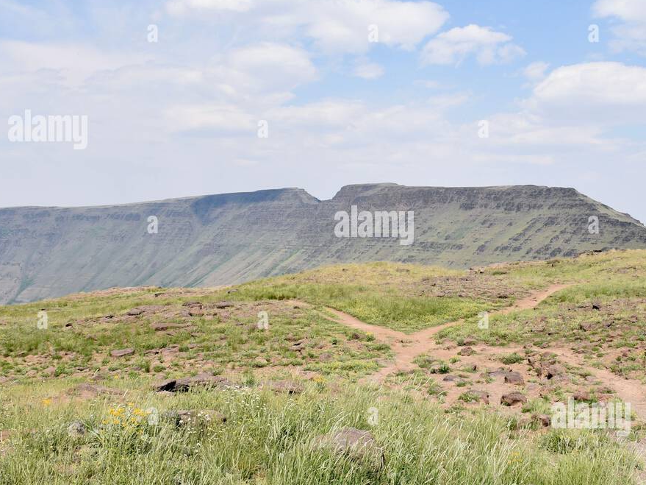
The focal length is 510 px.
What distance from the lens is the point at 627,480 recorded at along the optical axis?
5902 millimetres

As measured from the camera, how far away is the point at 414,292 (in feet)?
133

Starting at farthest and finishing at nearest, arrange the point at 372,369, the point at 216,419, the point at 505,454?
1. the point at 372,369
2. the point at 216,419
3. the point at 505,454

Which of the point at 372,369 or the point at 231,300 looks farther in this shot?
the point at 231,300

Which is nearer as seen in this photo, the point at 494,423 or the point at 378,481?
the point at 378,481

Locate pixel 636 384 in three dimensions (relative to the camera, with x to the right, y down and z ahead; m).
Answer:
(10.77, 4.89, 16.37)

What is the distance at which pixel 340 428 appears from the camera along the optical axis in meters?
7.13

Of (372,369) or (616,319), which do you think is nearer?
(372,369)

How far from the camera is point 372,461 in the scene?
6.03m

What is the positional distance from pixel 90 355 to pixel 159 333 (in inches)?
142

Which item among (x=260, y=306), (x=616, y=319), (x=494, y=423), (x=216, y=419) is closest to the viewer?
(x=216, y=419)

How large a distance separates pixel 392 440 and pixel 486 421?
4.54m

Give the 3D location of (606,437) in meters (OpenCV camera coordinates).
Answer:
(6.06, 4.17, 10.20)

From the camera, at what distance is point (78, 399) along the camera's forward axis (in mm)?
11890

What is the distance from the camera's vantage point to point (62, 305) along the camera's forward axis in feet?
168

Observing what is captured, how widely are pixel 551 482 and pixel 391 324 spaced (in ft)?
82.3

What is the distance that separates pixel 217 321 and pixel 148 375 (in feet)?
31.6

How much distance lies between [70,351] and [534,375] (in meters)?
21.5

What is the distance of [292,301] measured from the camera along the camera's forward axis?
128 ft

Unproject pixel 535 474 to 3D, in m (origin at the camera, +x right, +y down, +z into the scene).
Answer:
(2.88, 3.15, 6.56)

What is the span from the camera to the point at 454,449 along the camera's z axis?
6.74 metres

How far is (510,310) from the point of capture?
3378 cm

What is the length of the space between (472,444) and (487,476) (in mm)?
2158
